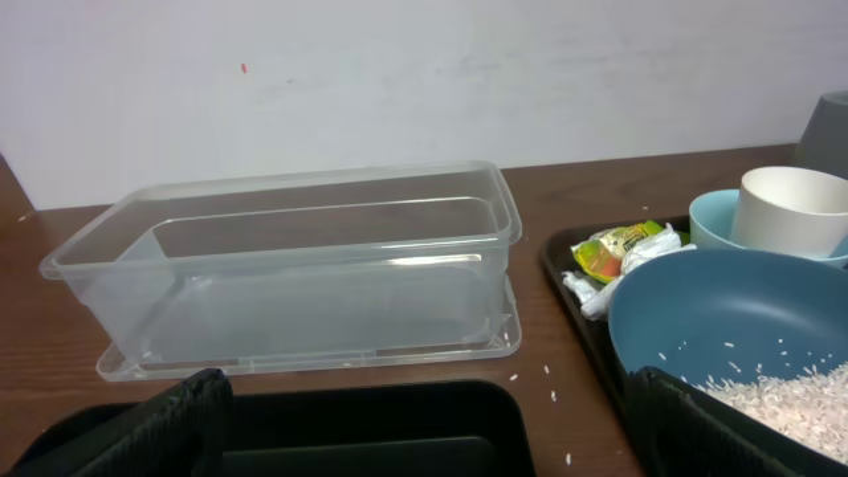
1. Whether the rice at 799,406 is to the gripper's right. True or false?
true
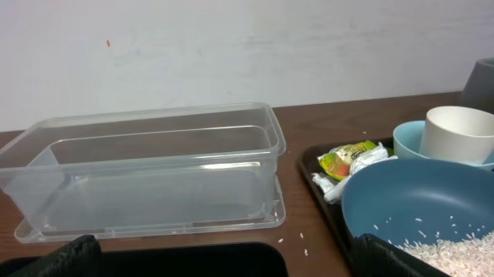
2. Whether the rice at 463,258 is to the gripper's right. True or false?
true
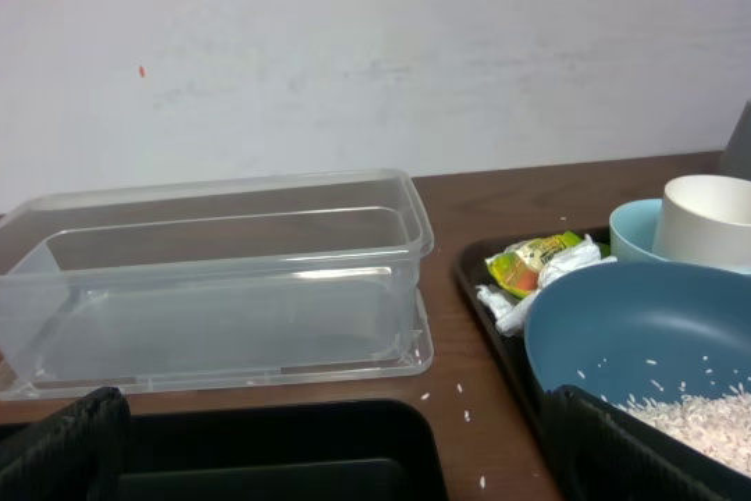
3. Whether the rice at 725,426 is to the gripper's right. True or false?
true
